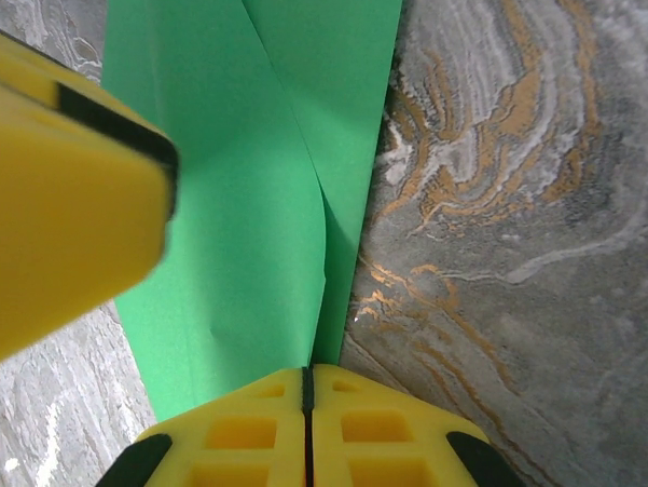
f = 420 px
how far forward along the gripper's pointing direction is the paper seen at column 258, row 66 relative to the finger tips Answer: 2.8 centimetres
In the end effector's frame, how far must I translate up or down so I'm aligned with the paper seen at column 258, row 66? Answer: up 6.5 centimetres
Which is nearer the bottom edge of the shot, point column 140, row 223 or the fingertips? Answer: the fingertips
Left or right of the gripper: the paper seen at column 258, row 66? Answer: left
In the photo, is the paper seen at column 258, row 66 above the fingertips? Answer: yes
